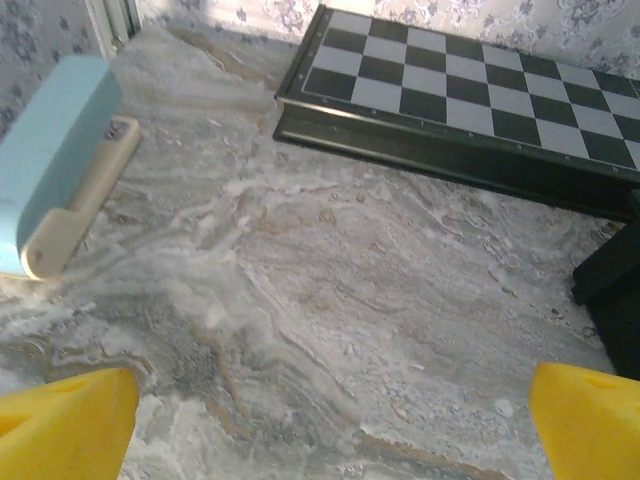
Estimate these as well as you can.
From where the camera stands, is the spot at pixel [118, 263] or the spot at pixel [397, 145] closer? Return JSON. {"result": "spot at pixel [118, 263]"}
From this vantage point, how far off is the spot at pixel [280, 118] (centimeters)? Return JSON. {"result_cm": 34.2}
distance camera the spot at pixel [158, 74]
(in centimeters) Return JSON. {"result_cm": 37.3}
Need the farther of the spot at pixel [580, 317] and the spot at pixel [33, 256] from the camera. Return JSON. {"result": "spot at pixel [580, 317]"}
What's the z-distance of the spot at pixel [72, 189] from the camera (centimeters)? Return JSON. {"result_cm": 24.4}
